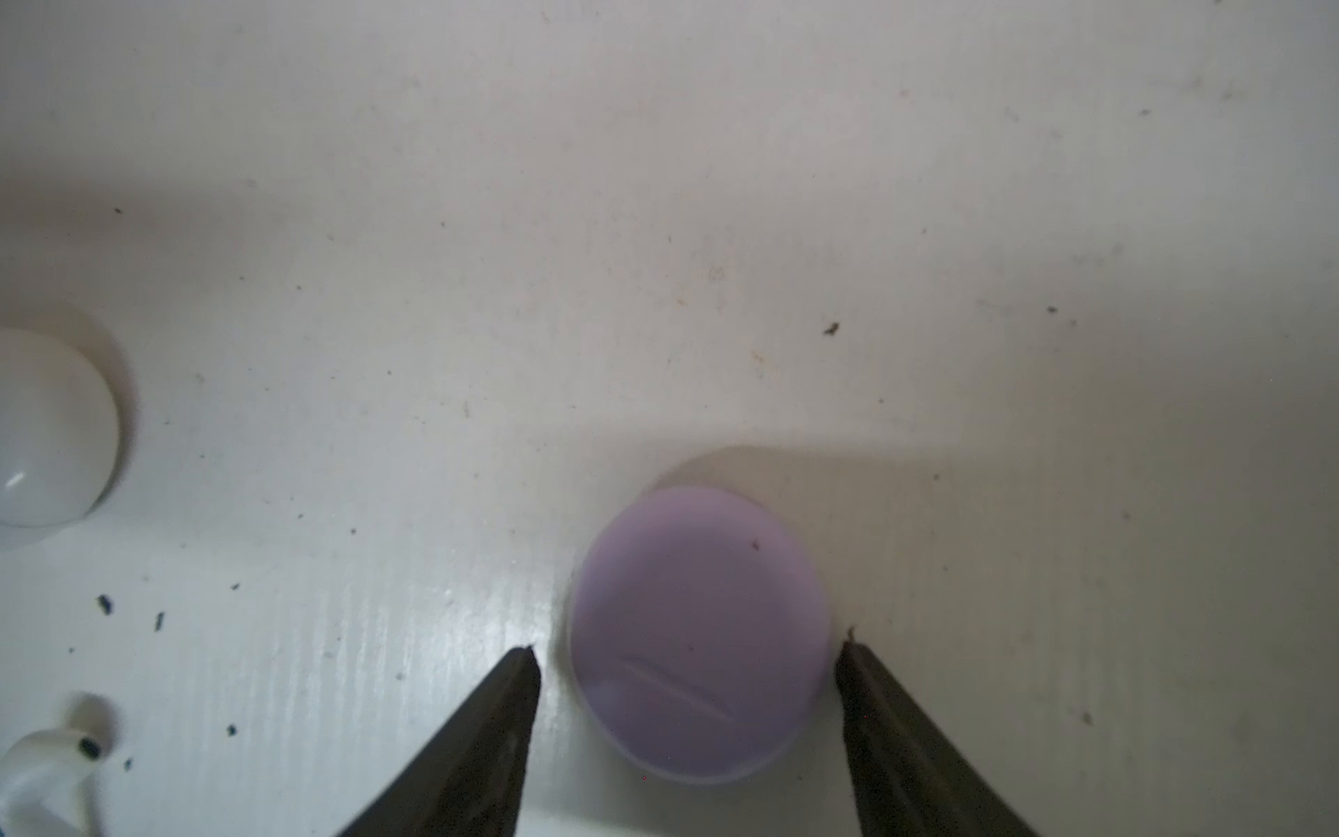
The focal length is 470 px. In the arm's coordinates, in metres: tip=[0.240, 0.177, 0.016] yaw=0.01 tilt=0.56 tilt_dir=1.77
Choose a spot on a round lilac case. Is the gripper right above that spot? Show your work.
Round lilac case: at (699, 637)
Where the gripper would land: (681, 673)
Error right in the picture ≈ 0.005 m
Error up in the picture ≈ 0.009 m
Picture right, in the arm's axes = (cos(yaw), sin(yaw)) = (cos(0.01), sin(0.01)) = (1.000, 0.010)
Picture up, in the arm's axes = (-sin(yaw), cos(yaw)) = (-0.010, 1.000)
Move = error right · picture right + error up · picture up = 0.005 · (1.000, 0.010) + 0.009 · (-0.010, 1.000) = (0.005, 0.009) m
New position = tip + move = (0.240, 0.177) + (0.005, 0.009) = (0.245, 0.186) m
Distance to move = √(0.005² + 0.009²) = 0.010 m
Lined up (within 0.02 m)? 0.010 < 0.02, so yes
